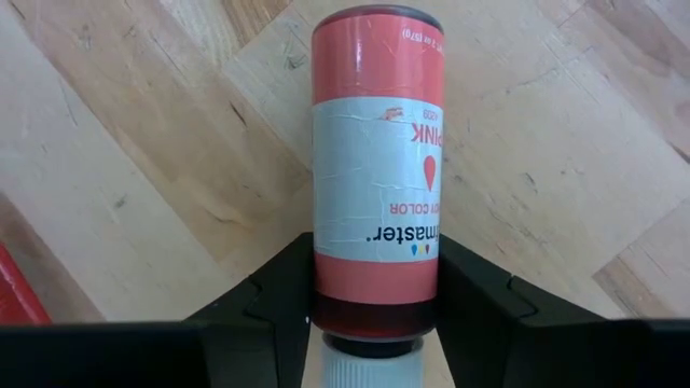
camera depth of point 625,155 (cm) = 11
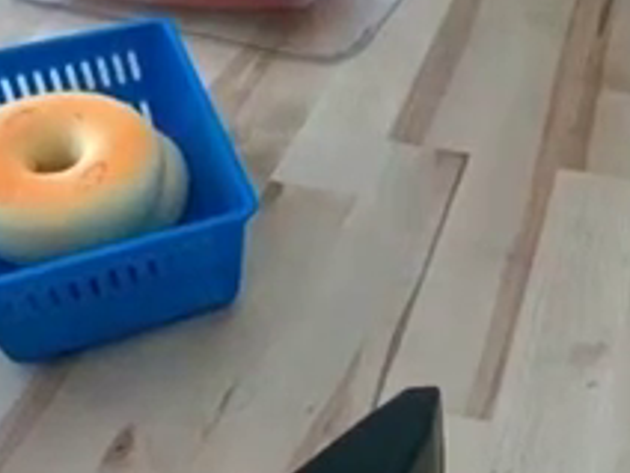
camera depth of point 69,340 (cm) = 39
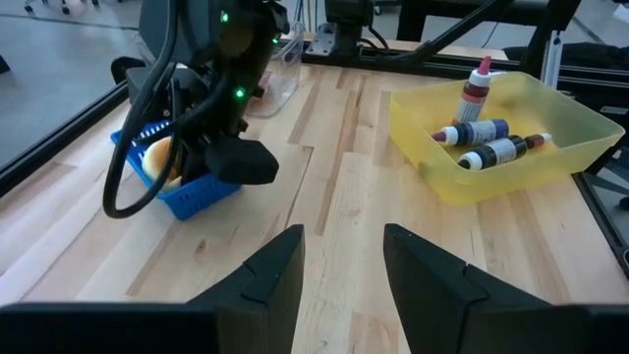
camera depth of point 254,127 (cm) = 51
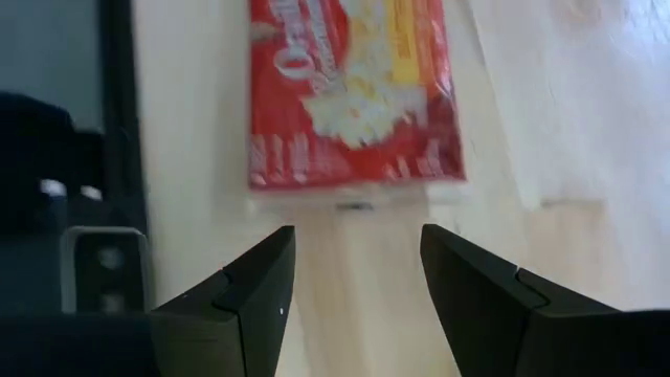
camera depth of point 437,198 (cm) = 17
